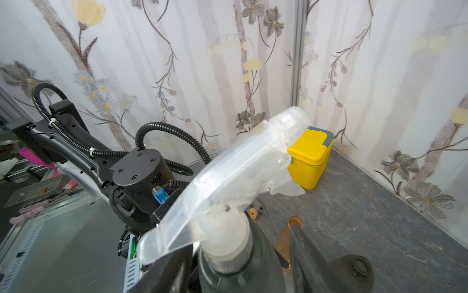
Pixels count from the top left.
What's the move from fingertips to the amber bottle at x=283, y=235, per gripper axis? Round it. You'd move 0.02 m right, 0.01 m up and 0.01 m back.
